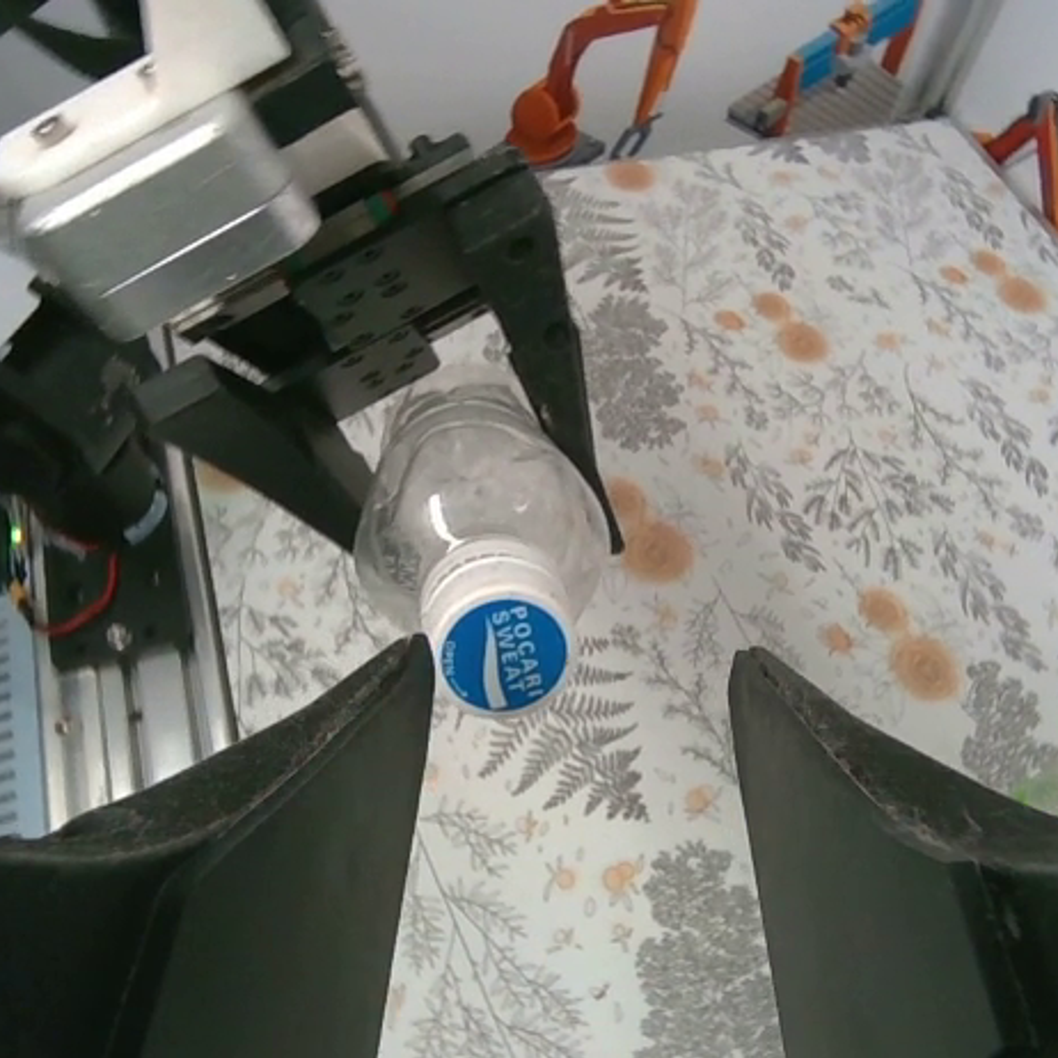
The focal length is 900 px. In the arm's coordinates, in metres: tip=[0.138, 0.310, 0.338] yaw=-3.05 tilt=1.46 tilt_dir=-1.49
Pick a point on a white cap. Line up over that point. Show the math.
White cap: at (495, 596)
Spot straight below the gripper: (524, 977)
Gap right in the image ≈ -0.014 m
Gap up in the image ≈ 0.020 m
Image right, in the arm's axes = (cos(yaw), sin(yaw)) = (cos(-3.05), sin(-3.05)) = (-0.996, -0.091)
Image up, in the arm's axes = (-sin(yaw), cos(yaw)) = (0.091, -0.996)
Move = gap right · image right + gap up · image up = -0.014 · (-0.996, -0.091) + 0.020 · (0.091, -0.996) = (0.016, -0.019) m
Goal = tip + move = (0.138, 0.310) + (0.016, -0.019) = (0.154, 0.291) m
Distance to move = √(0.016² + (-0.019)²) = 0.025 m
Lined up before the move (within 0.02 m)? 0.025 ≥ 0.02, so no
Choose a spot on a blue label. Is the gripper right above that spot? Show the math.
Blue label: at (504, 653)
Spot straight below the gripper: (524, 977)
Gap right in the image ≈ -0.013 m
Gap up in the image ≈ 0.012 m
Image right, in the arm's axes = (cos(yaw), sin(yaw)) = (cos(-3.05), sin(-3.05)) = (-0.996, -0.091)
Image up, in the arm's axes = (-sin(yaw), cos(yaw)) = (0.091, -0.996)
Move = gap right · image right + gap up · image up = -0.013 · (-0.996, -0.091) + 0.012 · (0.091, -0.996) = (0.014, -0.011) m
Goal = tip + move = (0.138, 0.310) + (0.014, -0.011) = (0.152, 0.299) m
Distance to move = √(0.014² + (-0.011)²) = 0.018 m
Lined up (within 0.02 m)? 0.018 < 0.02, so yes
